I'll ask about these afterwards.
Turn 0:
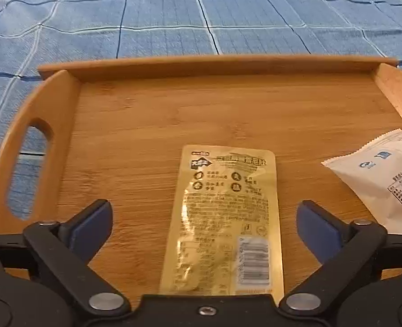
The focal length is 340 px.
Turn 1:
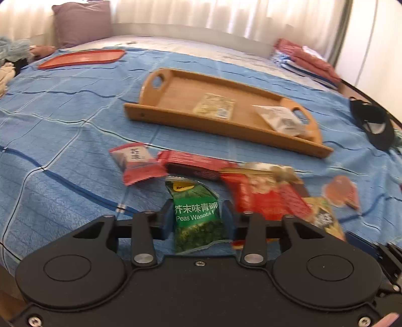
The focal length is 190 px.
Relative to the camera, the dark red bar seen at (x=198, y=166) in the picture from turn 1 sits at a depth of 201 millimeters.
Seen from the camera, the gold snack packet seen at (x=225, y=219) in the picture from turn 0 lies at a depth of 198 millimeters.
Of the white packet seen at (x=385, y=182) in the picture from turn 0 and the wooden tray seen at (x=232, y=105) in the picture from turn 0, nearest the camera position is the white packet.
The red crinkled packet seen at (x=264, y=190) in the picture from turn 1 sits 167 millimeters from the camera.
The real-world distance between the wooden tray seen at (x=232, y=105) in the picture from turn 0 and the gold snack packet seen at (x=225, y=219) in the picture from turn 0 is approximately 118 millimeters.
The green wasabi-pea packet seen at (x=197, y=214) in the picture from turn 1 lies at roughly 143 millimeters from the camera.
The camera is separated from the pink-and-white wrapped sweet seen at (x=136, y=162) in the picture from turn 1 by 178 millimeters.
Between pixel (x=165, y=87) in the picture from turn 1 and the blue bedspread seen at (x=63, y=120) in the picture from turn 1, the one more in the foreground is the blue bedspread seen at (x=63, y=120) in the picture from turn 1.
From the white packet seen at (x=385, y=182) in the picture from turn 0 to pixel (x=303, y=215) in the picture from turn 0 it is 98 millimeters.
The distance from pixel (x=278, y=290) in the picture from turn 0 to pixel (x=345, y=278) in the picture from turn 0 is 109 millimeters.
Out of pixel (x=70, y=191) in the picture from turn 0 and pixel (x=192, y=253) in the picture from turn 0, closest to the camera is pixel (x=192, y=253) in the picture from turn 0.
